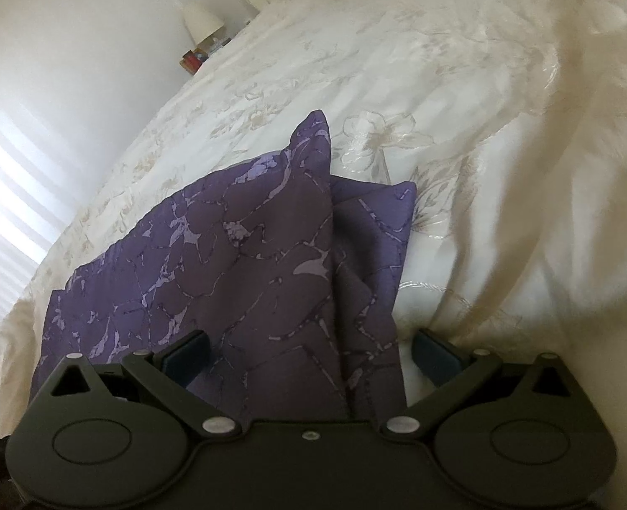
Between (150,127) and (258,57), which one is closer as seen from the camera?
(258,57)

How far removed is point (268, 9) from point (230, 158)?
1020mm

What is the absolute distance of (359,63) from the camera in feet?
1.00

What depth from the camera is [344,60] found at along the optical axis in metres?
0.33

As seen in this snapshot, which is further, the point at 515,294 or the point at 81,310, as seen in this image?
the point at 81,310

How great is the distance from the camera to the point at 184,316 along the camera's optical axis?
0.506ft

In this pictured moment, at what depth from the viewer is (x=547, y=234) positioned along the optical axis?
9.8 cm

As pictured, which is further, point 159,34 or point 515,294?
point 159,34

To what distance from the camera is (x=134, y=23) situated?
47.04 inches

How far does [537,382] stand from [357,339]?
0.206ft

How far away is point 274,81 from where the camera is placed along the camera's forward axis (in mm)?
417

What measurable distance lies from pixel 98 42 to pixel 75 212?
3.086ft

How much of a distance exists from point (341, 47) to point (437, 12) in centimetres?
14.8

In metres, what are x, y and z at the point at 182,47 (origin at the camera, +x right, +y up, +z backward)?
(-0.777, 1.248, -1.455)

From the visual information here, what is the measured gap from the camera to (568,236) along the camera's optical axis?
0.291ft

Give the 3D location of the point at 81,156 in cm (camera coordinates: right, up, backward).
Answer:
(-117.4, 50.9, -121.5)

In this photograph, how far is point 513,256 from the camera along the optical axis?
10.4 centimetres
